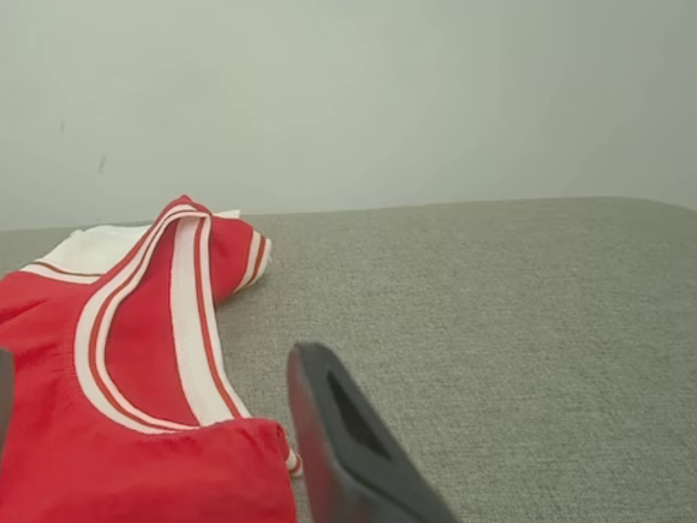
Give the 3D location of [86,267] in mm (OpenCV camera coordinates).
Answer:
(-140, 3, 359)

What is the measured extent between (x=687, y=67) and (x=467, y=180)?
0.622ft

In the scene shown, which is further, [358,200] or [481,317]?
[358,200]

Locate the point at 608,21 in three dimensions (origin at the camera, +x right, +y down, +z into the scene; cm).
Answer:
(20.1, -19.0, 62.2)

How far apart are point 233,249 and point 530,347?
0.475 ft

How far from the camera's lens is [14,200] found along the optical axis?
23.62 inches

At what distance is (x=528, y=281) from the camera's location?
0.403m

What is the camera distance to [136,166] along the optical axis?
60.6cm

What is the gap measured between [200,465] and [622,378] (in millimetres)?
192

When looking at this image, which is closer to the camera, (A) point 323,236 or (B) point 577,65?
(A) point 323,236

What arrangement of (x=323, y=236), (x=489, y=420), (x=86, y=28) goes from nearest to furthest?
(x=489, y=420)
(x=323, y=236)
(x=86, y=28)

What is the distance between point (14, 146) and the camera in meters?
0.579

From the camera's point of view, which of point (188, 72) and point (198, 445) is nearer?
point (198, 445)

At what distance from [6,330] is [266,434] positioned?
0.136 m

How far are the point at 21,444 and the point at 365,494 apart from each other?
0.214 m

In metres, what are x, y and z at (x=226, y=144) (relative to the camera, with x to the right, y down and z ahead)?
(-0.106, -0.103, 0.613)

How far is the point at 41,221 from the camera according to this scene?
613mm

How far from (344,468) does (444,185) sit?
1.935 ft

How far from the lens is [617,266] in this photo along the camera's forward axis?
430mm

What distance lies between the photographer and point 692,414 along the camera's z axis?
313 millimetres

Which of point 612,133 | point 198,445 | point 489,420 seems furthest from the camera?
point 612,133

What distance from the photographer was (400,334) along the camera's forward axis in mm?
344

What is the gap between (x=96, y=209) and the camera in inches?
24.30
